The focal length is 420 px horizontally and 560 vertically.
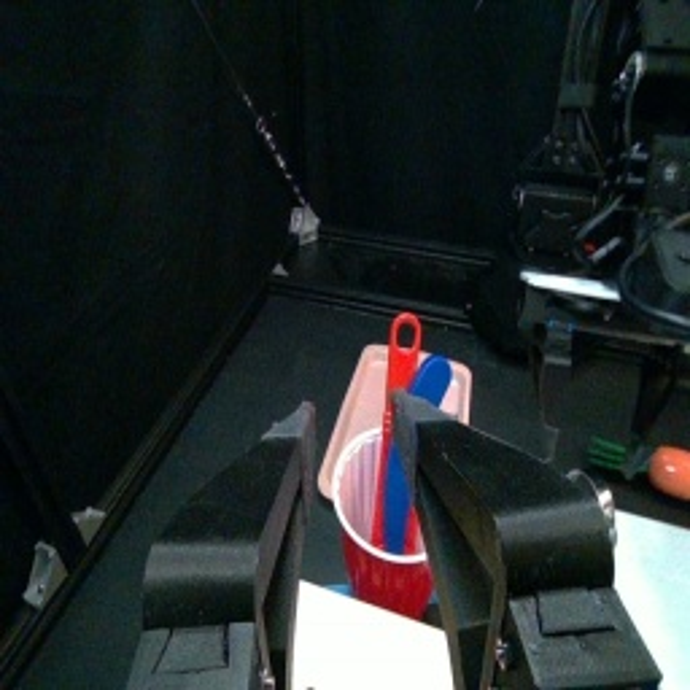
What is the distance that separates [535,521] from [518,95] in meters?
0.807

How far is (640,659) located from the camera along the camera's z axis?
0.210ft

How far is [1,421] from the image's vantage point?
0.321m

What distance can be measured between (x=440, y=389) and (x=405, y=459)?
0.695 ft

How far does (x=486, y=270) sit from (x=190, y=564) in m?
0.708

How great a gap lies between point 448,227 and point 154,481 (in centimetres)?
64.1

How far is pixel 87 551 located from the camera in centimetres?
41.0

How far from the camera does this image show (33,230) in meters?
0.353

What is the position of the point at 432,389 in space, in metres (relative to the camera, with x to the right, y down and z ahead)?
(0.067, 0.023, 0.335)

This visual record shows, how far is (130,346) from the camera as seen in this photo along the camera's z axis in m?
0.471

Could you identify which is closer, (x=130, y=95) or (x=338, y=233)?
(x=130, y=95)

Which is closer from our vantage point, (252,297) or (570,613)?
(570,613)

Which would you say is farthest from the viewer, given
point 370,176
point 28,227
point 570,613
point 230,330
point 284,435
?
point 370,176

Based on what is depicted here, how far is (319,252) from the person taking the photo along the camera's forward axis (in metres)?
0.837

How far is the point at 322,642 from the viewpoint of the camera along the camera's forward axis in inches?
9.76

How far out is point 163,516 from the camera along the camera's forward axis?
0.451 m

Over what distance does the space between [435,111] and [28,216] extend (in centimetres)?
66.2

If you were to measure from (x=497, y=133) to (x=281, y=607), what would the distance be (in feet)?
2.644

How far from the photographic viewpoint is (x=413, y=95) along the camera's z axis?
784mm

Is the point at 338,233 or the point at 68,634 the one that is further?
the point at 338,233

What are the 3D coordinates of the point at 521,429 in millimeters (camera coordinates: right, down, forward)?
(219, 75, 528)

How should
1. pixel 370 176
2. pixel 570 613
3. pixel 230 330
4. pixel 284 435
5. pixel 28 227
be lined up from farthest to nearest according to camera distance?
pixel 370 176 > pixel 230 330 > pixel 28 227 > pixel 284 435 > pixel 570 613

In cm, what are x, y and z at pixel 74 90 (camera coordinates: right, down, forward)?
(-24.6, -17.6, 37.4)
